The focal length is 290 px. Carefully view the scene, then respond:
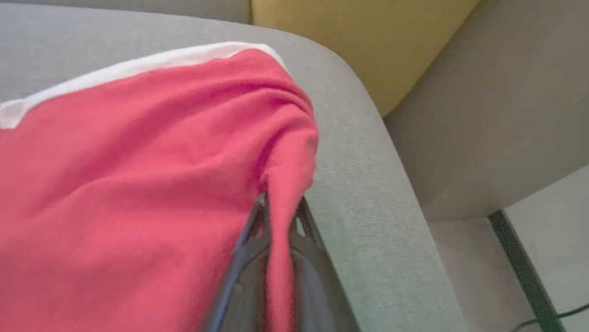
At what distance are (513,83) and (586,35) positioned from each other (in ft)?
0.306

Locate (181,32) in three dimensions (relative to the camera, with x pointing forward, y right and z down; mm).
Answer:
(285, -112, -132)

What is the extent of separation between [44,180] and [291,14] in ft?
1.164

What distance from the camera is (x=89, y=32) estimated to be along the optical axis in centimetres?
24.9

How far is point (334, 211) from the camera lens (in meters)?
0.207

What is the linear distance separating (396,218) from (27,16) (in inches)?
14.22

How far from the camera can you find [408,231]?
0.740 feet

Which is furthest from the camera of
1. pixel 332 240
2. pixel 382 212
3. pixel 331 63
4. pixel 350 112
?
pixel 331 63

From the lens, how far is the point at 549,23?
38.0 cm

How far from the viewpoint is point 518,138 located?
420mm

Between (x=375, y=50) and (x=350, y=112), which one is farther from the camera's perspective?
(x=375, y=50)

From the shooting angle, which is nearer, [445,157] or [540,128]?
[540,128]

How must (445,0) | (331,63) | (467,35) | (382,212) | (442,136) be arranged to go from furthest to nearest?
(442,136) → (467,35) → (445,0) → (331,63) → (382,212)

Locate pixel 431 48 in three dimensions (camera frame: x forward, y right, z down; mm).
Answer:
(456, 207, -177)

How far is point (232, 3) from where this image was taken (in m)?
0.422

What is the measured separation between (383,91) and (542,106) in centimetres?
21.3

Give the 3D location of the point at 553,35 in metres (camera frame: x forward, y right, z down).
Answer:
(0.377, 0.326, -0.165)

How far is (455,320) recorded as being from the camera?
0.194m

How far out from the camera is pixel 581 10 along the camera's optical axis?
0.348m

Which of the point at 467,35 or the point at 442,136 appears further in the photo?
the point at 442,136

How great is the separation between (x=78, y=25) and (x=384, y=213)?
313mm

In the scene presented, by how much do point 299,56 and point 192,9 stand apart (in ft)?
0.623

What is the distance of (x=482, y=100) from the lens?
0.468m
